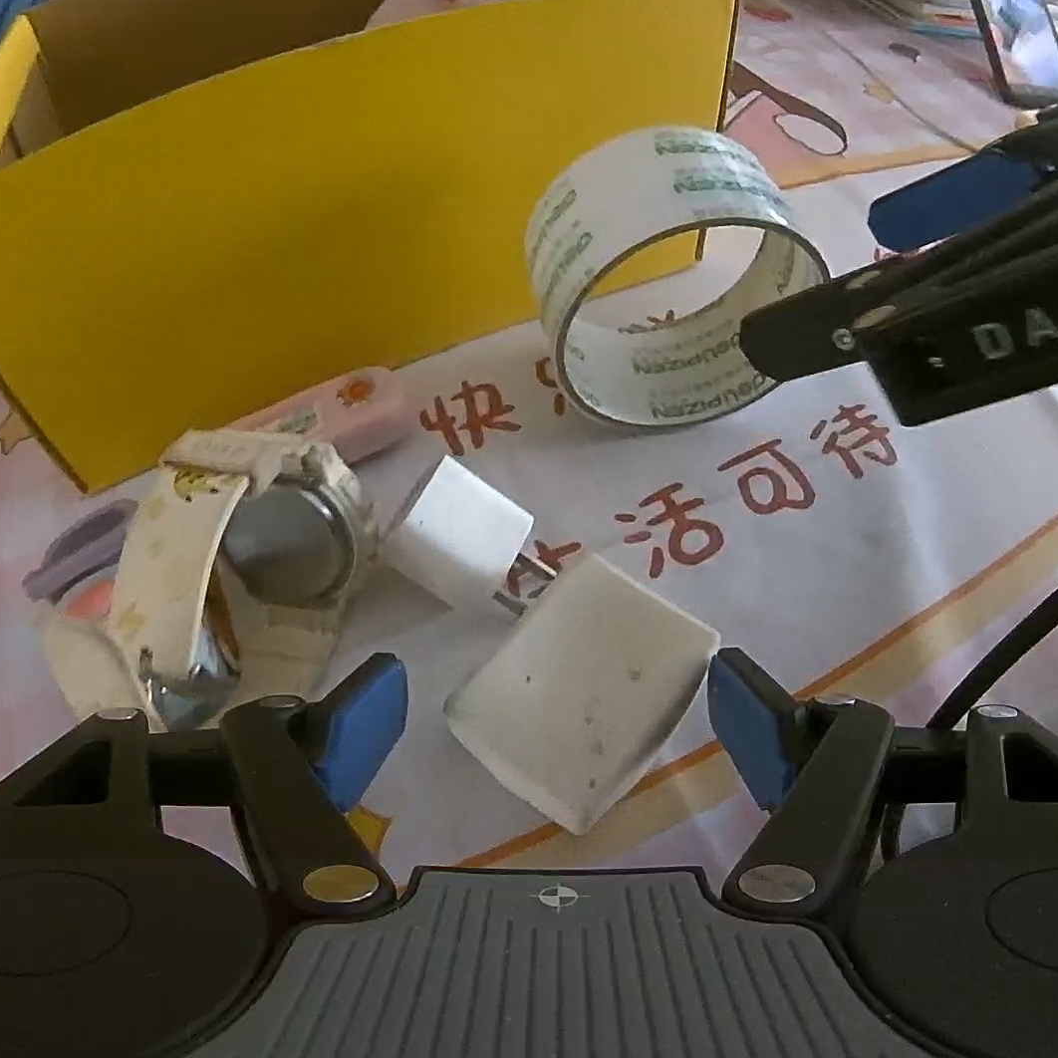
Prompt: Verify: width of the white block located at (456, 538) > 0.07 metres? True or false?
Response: False

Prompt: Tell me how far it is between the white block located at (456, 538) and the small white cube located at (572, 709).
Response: 0.049 metres

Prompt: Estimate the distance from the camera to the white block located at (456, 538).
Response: 0.173 metres

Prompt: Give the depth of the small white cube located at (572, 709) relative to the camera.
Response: 0.151 metres

